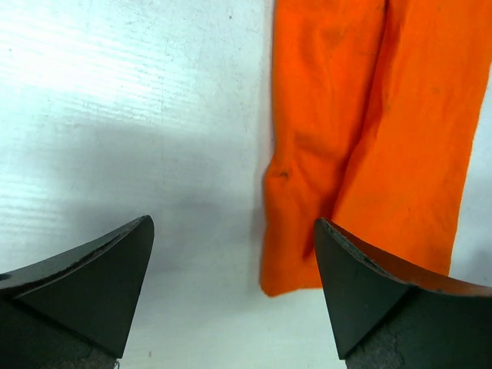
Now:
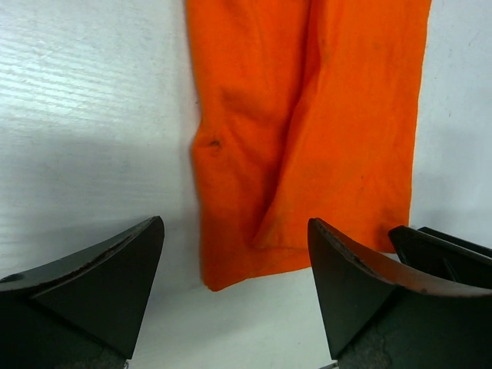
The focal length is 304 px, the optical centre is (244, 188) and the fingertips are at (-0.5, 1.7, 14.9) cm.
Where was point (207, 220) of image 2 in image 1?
[270, 237]
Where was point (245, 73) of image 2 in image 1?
[316, 118]
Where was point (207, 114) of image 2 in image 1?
[280, 150]
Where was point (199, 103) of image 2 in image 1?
[274, 140]
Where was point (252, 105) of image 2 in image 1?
[318, 144]
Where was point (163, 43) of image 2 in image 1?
[251, 91]
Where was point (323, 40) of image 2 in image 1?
[386, 94]
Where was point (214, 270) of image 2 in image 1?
[272, 278]
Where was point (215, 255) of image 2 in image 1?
[274, 267]
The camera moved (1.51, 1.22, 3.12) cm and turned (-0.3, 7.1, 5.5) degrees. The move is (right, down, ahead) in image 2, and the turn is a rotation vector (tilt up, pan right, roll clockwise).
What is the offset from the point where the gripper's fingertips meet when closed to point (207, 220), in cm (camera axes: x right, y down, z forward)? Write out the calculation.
In image 1: (270, 237)
Lens distortion: small
Corrected for the turn = (270, 237) rotated by (0.3, -7.1, -5.5) degrees = (237, 234)
Parallax in x = 237 - 207 = 30 px
Pixels from centre = 237 - 244 = -7 px
Depth = (focal length * move right - pixels from centre * move ahead) / parallax = (304 * 1.51 - (-7) * 3.12) / 30 = (459.04 - (-21.84)) / 30 = 480.88 / 30 = 16.0 cm
Right of the camera = (x - centre x) * depth / focal length = (207 - 244) * 16.0 / 304 = -1.9 cm
Down from the camera = (y - centre y) * depth / focal length = (220 - 188) * 16.0 / 304 = 1.7 cm
From the fingertips = (right, down, depth) - fingertips = (-1.9, 1.7, 16.0) - (-0.5, 1.7, 14.9) = (-1.4, 0.0, 1.1) cm
Between the fingers? maybe
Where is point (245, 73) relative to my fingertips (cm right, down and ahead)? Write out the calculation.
In image 1: (316, 118)
Lens distortion: small
Corrected for the turn = (316, 118) rotated by (0.3, -7.1, -5.5) degrees = (270, 113)
Parallax in y = 113 - 73 = 40 px
Pixels from centre = 113 - 188 = -75 px
Depth = (focal length * move down - pixels from centre * move ahead) / parallax = (304 * 1.22 - (-75) * 3.12) / 40 = (370.88 - (-234)) / 40 = 604.88 / 40 = 15.1 cm
Right of the camera = (x - centre x) * depth / focal length = (245 - 244) * 15.1 / 304 = 0.0 cm
Down from the camera = (y - centre y) * depth / focal length = (73 - 188) * 15.1 / 304 = -5.7 cm
From the fingertips = (right, down, depth) - fingertips = (0.0, -5.7, 15.1) - (-0.5, 1.7, 14.9) = (0.5, -7.4, 0.2) cm
Between the fingers? no
